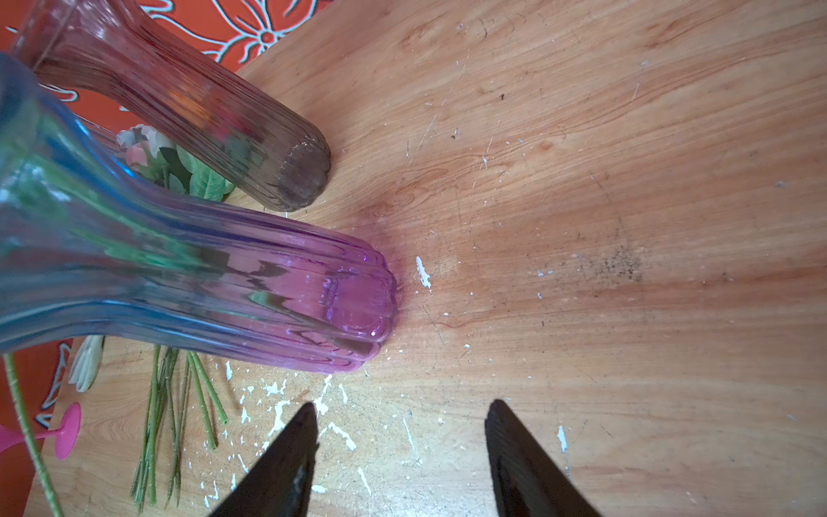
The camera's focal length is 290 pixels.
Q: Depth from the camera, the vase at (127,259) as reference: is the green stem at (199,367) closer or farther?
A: Farther
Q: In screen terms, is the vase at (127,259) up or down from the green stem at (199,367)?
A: Up
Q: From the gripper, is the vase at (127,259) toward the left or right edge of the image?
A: Left
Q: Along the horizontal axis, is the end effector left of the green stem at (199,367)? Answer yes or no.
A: No
